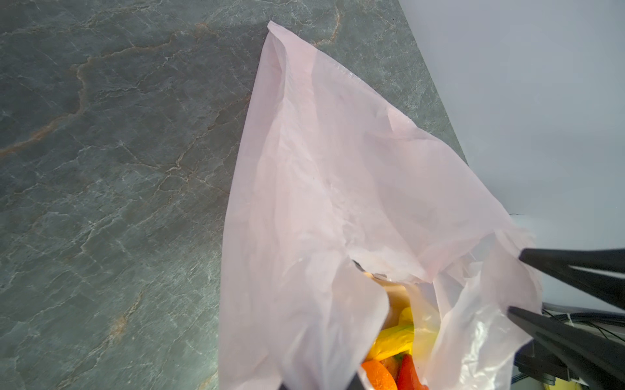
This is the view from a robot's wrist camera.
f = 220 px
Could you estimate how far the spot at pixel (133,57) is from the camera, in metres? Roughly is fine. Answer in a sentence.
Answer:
From where the picture was taken, the spot at pixel (133,57) is about 0.24 m away.
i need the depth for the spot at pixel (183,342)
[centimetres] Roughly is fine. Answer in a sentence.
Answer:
The distance from the camera to the spot at pixel (183,342) is 22 cm.
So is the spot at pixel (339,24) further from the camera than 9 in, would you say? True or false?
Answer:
True.
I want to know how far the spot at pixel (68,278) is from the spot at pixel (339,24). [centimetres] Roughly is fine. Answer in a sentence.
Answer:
The Euclidean distance from the spot at pixel (68,278) to the spot at pixel (339,24) measures 50 cm.
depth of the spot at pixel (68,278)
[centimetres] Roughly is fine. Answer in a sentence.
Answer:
The spot at pixel (68,278) is at a depth of 19 cm.
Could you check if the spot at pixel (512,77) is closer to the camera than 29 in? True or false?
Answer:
True.
